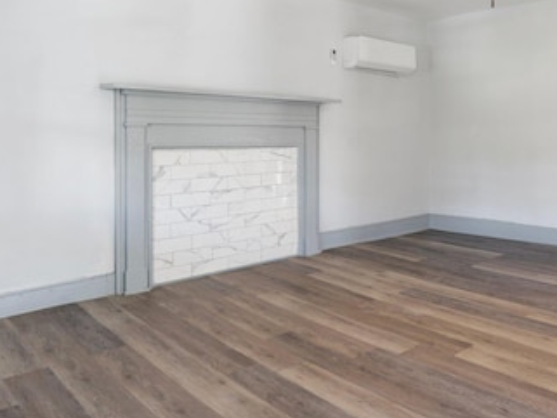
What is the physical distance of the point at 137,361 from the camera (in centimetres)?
271

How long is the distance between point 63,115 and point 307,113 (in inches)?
78.1

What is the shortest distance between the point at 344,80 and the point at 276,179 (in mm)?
1262

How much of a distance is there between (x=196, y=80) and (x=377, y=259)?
2.13 m

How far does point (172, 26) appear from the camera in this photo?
391 cm

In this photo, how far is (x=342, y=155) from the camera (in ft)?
16.5

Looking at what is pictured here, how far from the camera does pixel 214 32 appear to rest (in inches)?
162

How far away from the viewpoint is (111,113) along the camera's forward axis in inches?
146

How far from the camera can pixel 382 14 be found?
5160 mm

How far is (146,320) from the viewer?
3.29 m

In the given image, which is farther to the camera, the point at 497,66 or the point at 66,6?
the point at 497,66

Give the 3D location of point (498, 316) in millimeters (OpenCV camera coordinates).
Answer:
(1331, 647, 2945)

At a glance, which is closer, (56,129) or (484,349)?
(484,349)

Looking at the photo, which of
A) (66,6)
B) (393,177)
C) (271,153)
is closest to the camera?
(66,6)

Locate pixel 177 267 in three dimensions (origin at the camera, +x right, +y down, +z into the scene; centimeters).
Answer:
(-71, 42, 408)

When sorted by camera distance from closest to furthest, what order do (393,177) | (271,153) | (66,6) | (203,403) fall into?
1. (203,403)
2. (66,6)
3. (271,153)
4. (393,177)

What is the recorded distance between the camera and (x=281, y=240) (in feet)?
15.3

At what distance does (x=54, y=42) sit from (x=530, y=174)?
424 cm

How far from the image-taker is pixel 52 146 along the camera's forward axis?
3538mm

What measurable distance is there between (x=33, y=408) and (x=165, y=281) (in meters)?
1.72

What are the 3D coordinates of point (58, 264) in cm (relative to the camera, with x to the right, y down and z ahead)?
(-137, 33, 364)

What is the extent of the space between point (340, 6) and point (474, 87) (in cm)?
173

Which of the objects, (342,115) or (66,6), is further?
(342,115)
